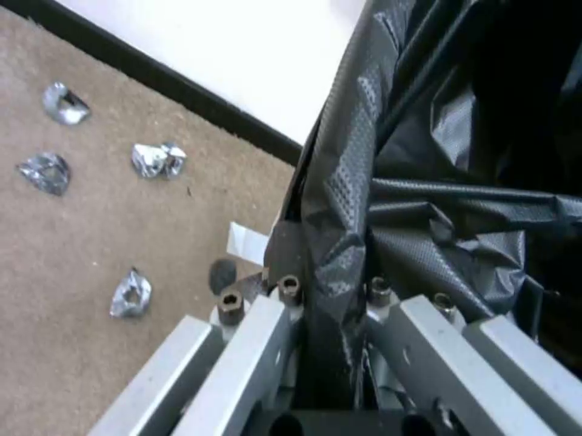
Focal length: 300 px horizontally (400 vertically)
Question: Where in the image do you see the trash bag, and how far from the camera (in m)?
Answer: <339, 241>, 0.097 meters

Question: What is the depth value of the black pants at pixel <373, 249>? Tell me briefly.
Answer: I don't see any black pants in this image.

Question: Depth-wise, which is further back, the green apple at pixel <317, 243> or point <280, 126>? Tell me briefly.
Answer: I can't spot any green apple.

